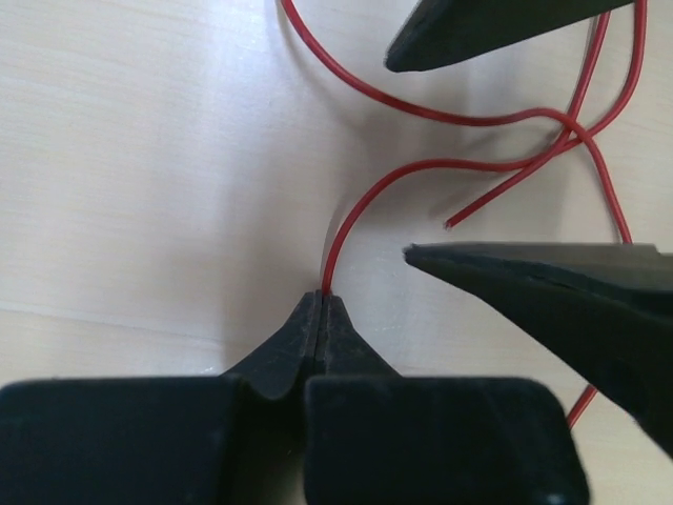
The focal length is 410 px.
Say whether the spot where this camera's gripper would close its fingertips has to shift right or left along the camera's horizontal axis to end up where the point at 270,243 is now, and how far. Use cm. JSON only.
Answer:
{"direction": "left", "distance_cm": 1.8}

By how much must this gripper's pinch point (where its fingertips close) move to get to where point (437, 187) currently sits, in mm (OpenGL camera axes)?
(42, 42, -3)

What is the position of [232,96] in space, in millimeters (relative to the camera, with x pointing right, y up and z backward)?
(-35, 53, -135)

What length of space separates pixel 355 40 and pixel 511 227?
90 millimetres

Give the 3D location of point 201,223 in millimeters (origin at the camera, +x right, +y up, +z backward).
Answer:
(-47, 12, -139)

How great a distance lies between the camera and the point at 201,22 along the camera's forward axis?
13.0cm

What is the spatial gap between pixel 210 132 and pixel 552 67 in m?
0.128

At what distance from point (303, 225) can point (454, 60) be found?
70 mm

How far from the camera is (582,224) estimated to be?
0.548 ft

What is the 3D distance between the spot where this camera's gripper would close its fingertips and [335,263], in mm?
15

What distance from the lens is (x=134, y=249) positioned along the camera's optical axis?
136mm

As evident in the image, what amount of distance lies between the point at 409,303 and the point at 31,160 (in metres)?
0.136

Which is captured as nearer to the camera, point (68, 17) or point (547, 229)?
point (68, 17)

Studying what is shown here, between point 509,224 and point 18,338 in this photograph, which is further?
point 509,224

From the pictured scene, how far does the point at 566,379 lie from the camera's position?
6.95 inches

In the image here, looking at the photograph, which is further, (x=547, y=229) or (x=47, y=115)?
(x=547, y=229)

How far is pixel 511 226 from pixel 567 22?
7.8 cm

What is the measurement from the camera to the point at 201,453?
0.104ft

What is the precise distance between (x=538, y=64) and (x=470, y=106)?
3.2 cm

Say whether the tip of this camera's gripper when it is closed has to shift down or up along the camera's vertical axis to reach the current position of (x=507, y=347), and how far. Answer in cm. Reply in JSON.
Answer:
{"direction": "down", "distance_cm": 2.1}

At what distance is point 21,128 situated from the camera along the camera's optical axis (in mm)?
125

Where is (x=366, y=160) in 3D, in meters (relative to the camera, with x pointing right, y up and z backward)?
(0.010, 0.035, -0.146)

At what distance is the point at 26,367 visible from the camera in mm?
136

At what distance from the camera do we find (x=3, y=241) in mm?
129

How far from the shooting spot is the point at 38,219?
13.0cm
